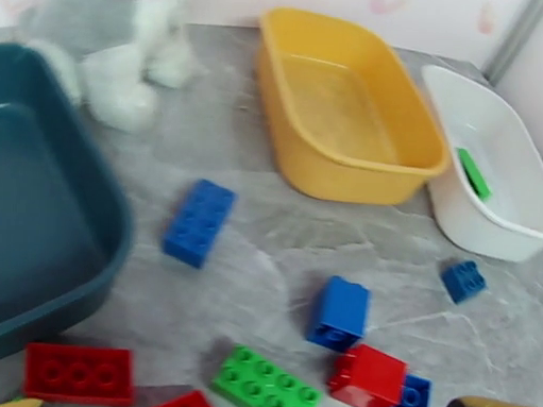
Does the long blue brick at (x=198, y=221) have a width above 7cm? No
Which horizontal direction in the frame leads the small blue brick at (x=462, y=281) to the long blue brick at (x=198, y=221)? Left
